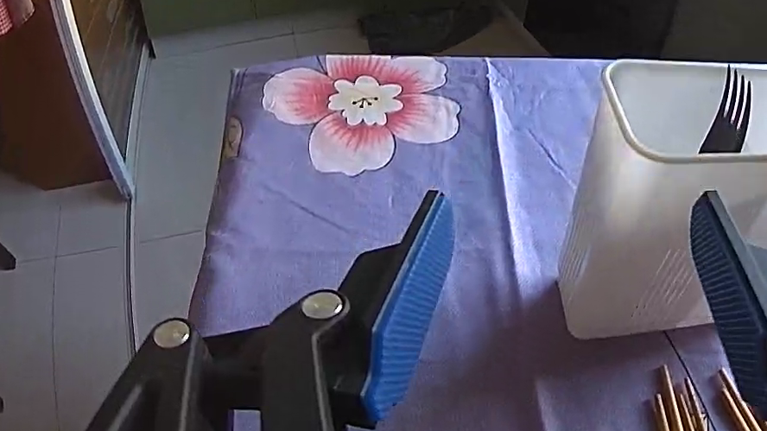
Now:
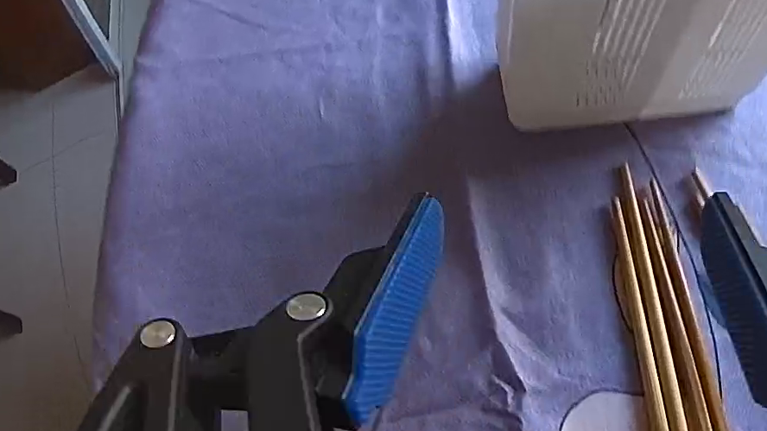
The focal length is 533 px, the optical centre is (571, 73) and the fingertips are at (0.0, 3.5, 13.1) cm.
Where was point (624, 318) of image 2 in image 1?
out of view
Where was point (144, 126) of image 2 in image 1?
[226, 301]
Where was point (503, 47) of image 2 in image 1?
[572, 278]
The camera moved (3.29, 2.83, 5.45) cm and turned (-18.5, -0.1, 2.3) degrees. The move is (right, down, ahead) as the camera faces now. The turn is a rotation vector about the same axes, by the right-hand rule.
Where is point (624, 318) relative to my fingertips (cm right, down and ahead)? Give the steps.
In image 1: out of view, so can't triangulate
Depth by eye: about 21.0 cm
Right of the camera: about 2.3 cm
Down from the camera: about 10.5 cm
Offset = (right, down, depth) - fingertips = (2.3, 10.5, 21.0) - (0.0, 3.5, 13.1) = (2.3, 7.0, 7.9) cm
Between the fingers? no
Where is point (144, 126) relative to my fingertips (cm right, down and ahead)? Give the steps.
In image 1: (226, 301)
Lens distortion: too large to triangulate
Depth by eye: about 21.8 cm
Right of the camera: about -23.0 cm
Down from the camera: about 2.9 cm
Offset = (right, down, depth) - fingertips = (-23.0, 2.9, 21.8) - (0.0, 3.5, 13.1) = (-23.0, -0.6, 8.7) cm
Between the fingers? no
